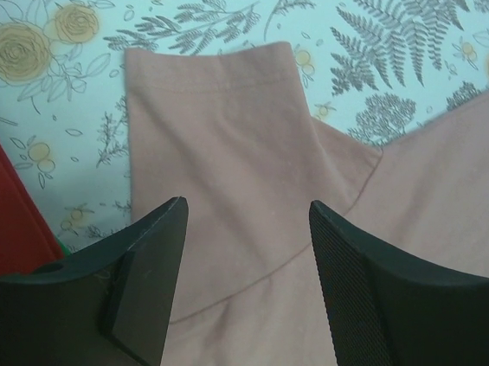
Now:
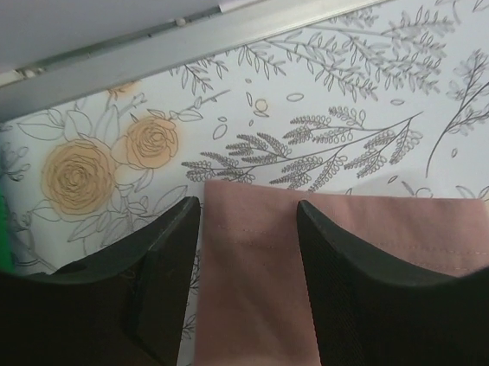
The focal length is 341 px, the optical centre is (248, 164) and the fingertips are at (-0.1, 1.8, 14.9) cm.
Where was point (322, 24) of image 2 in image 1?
out of view
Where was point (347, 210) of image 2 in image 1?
[220, 64]
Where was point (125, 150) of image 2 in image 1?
[55, 30]
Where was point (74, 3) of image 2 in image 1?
out of view
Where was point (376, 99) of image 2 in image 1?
out of view
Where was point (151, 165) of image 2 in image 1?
[79, 40]
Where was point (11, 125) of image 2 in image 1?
out of view
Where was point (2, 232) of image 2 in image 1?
out of view
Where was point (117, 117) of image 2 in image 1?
[44, 5]
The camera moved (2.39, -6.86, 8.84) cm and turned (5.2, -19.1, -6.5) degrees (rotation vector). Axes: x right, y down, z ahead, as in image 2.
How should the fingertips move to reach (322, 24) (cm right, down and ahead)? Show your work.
Match in image 1: out of view, so can't triangulate
Estimated depth ≈ 16.5 cm
Right of the camera = (x - centre x) · depth / focal length = (322 - 248) · 16.5 / 341 = 3.6 cm
Down from the camera = (y - centre y) · depth / focal length = (24 - 164) · 16.5 / 341 = -6.8 cm
From the fingertips = (right, down, depth) - fingertips = (3.6, -6.8, 16.5) - (-0.1, 1.8, 14.9) = (3.7, -8.6, 1.6) cm
Between the fingers? no
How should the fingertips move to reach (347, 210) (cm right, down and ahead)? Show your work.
Match in image 1: (220, 64)
Lens distortion: small
With the camera's turn undone = (220, 64) rotated by (-5.2, 19.1, 6.5) degrees = (345, 98)
Shift in y = 98 - 210 = -112 px
Pixels from centre = 98 - 164 = -66 px
Depth = (focal length · move down - pixels from centre · move ahead) / shift = (341 · (-6.86) - (-66) · 8.84) / (-112) = (-2339.26 - (-583.44)) / (-112) = -1755.82 / (-112) = 15.7 cm
Right of the camera = (x - centre x) · depth / focal length = (347 - 248) · 15.7 / 341 = 4.6 cm
Down from the camera = (y - centre y) · depth / focal length = (210 - 164) · 15.7 / 341 = 2.1 cm
From the fingertips = (right, down, depth) - fingertips = (4.6, 2.1, 15.7) - (-0.1, 1.8, 14.9) = (4.7, 0.3, 0.8) cm
Between the fingers? maybe
